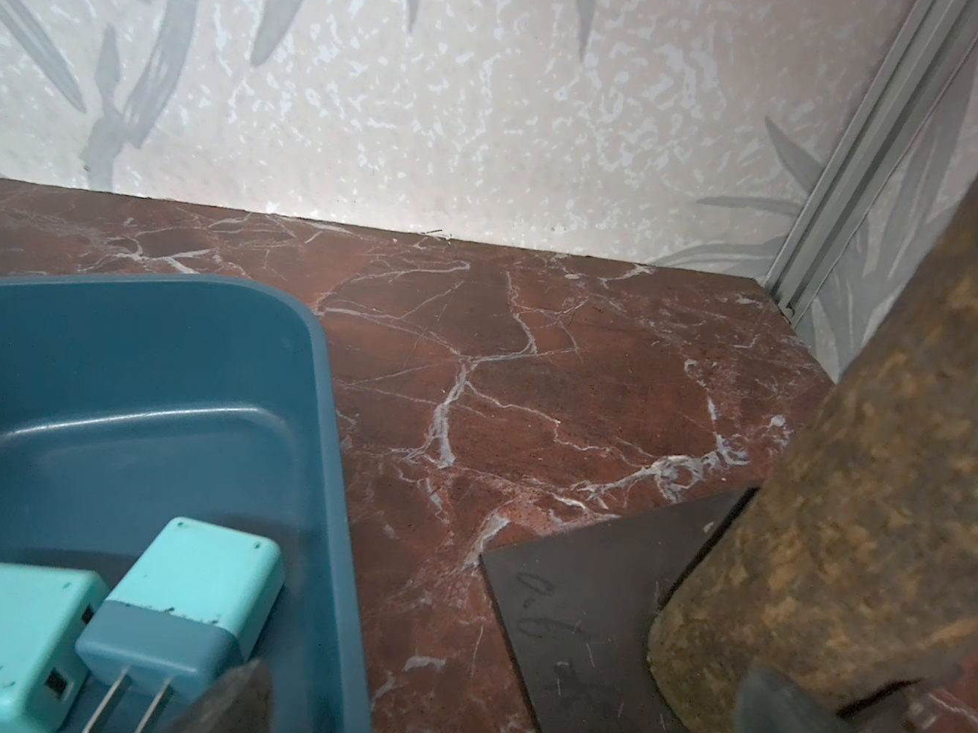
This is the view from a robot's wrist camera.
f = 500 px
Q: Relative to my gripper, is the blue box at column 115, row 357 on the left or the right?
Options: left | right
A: left
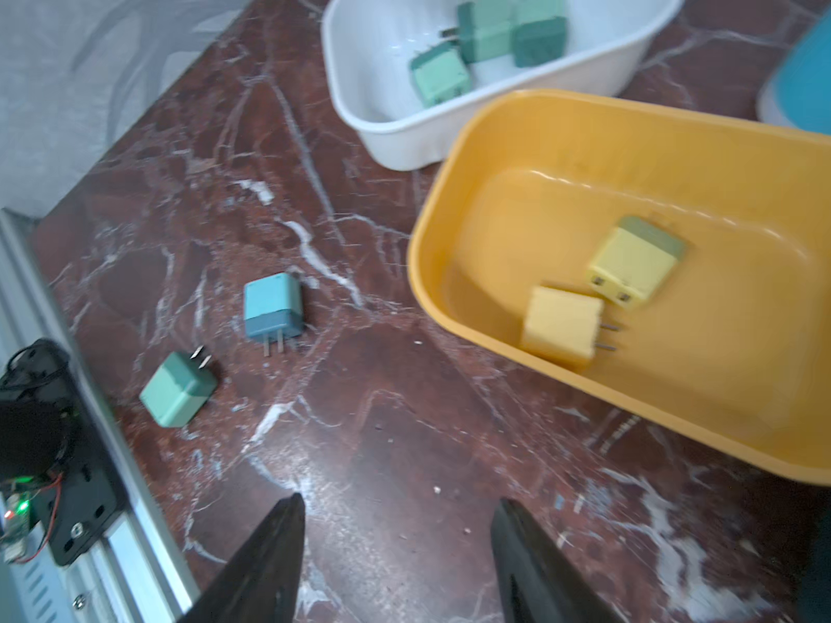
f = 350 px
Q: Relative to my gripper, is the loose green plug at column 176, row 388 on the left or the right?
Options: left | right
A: left
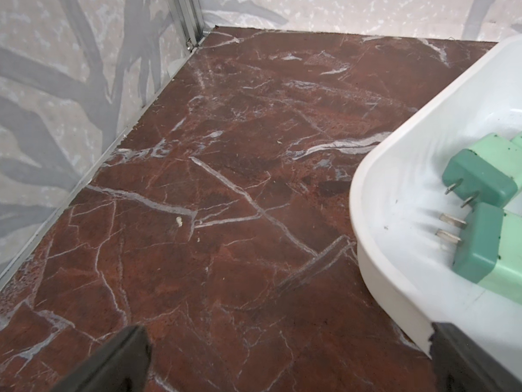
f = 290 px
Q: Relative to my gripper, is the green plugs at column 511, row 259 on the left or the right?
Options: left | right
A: right
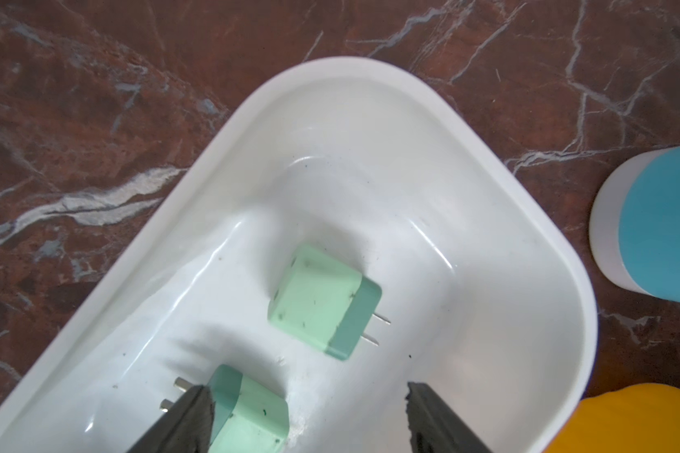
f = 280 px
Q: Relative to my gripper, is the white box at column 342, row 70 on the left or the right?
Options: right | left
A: right
